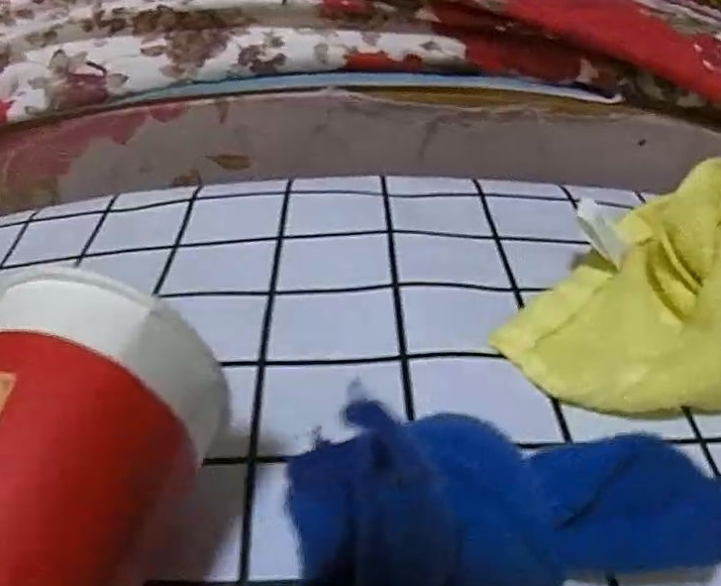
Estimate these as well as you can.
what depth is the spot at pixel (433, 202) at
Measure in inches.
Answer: Estimated at 11.1 in.
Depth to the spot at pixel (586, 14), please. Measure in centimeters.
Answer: That's 35.1 cm.
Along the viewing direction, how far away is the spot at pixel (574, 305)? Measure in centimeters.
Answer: Roughly 20.8 cm from the viewpoint.
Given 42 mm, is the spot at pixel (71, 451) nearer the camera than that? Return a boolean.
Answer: False
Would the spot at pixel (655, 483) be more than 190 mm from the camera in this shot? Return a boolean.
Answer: False
